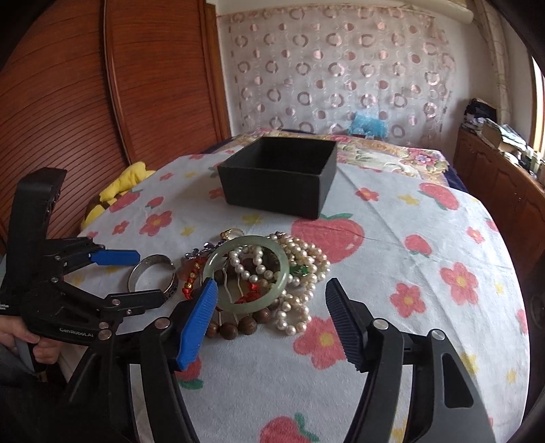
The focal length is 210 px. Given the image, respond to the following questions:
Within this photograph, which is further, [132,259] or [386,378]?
[132,259]

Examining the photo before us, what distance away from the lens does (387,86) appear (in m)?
1.390

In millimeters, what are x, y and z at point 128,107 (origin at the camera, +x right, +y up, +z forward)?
(-644, 549, 658)

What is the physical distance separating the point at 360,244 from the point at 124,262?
0.260 metres

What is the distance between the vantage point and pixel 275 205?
247 millimetres

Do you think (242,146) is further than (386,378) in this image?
Yes

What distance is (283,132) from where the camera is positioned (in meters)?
1.415

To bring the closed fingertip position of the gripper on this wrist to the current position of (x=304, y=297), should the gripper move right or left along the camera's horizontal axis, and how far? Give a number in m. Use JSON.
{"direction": "right", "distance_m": 0.024}

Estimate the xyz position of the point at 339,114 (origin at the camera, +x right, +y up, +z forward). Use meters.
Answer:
(0.665, 1.133, 1.772)

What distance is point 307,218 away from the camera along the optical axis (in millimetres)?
241

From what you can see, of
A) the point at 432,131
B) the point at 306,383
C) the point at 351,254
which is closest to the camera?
the point at 306,383

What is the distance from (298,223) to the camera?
0.237 metres

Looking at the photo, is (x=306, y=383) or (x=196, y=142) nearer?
(x=306, y=383)

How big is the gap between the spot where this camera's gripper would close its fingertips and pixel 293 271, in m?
0.045

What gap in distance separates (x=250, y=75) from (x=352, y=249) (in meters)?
2.311

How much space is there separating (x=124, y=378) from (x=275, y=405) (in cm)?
9.7

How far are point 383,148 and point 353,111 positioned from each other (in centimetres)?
87.1

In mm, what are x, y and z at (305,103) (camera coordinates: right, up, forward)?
(339, 1261, 1816)

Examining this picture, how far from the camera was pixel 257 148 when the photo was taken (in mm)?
320

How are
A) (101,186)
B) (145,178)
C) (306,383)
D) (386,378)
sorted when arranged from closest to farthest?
1. (386,378)
2. (306,383)
3. (145,178)
4. (101,186)

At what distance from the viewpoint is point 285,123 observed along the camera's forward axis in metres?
2.035

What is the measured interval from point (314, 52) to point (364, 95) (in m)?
0.635

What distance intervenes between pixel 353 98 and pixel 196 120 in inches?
57.84

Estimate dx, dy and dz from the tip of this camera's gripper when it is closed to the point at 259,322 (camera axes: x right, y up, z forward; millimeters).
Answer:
(-10, -33, 17)

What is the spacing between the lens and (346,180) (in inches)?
12.00

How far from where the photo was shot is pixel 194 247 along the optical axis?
0.729ft

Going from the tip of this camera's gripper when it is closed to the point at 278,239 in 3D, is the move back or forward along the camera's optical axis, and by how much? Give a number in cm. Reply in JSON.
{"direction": "forward", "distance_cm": 7.6}
